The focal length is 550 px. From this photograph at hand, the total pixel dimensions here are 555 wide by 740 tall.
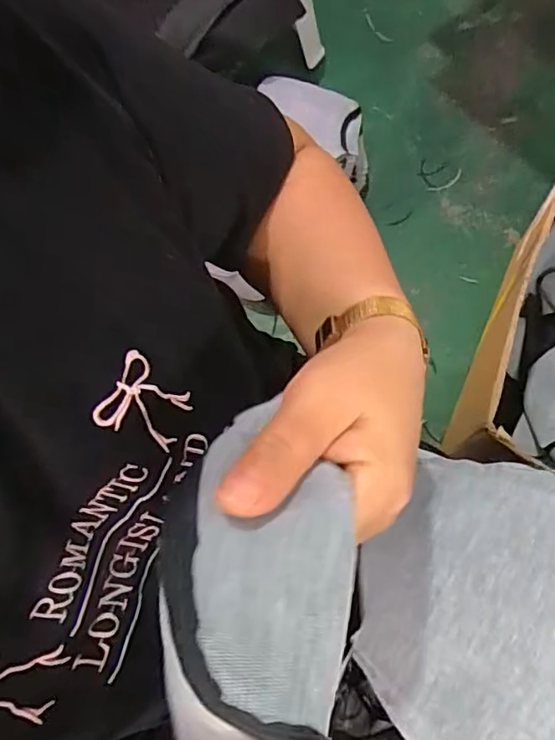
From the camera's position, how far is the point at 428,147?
3.050 feet

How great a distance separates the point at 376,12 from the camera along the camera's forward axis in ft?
3.39

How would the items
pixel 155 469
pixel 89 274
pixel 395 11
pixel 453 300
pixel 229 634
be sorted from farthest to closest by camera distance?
pixel 395 11, pixel 453 300, pixel 155 469, pixel 89 274, pixel 229 634

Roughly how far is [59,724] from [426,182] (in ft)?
2.97

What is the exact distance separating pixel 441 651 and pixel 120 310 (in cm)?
28.2

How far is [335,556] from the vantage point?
0.19 m

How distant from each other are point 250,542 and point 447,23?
112.9cm

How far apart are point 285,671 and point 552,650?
222mm

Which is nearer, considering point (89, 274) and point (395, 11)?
point (89, 274)

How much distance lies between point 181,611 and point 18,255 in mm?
135

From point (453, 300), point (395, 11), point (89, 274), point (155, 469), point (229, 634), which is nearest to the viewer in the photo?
point (229, 634)

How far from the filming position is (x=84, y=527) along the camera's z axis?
0.878 ft

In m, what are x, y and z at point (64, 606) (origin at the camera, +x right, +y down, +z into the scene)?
(-0.092, 0.104, 0.256)

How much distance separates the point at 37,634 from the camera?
0.25 meters

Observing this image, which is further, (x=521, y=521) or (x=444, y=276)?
(x=444, y=276)

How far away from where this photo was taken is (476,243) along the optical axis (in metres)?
0.88

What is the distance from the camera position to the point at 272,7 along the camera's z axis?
820 millimetres

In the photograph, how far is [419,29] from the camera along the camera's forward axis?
1016mm

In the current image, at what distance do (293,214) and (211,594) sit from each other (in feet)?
0.73

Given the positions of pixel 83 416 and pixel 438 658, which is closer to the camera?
pixel 83 416

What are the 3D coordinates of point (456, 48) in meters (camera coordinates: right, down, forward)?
(0.352, -0.628, 1.027)

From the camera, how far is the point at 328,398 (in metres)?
0.21

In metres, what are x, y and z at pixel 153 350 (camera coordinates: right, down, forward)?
(-0.055, -0.009, 0.257)
